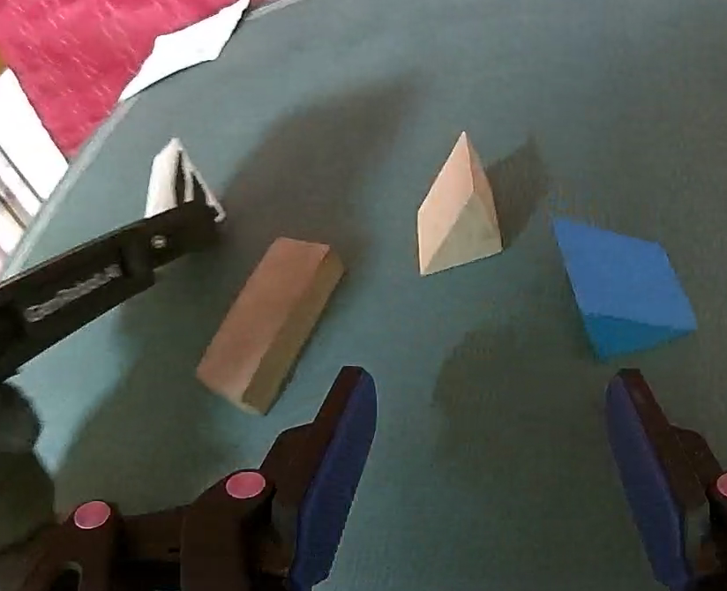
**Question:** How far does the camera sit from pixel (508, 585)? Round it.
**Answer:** The range from the camera to pixel (508, 585) is 0.11 metres.

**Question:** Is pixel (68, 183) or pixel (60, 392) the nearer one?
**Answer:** Weighing pixel (68, 183) against pixel (60, 392) for camera distance, the nearer is pixel (60, 392).

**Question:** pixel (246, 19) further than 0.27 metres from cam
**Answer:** Yes.

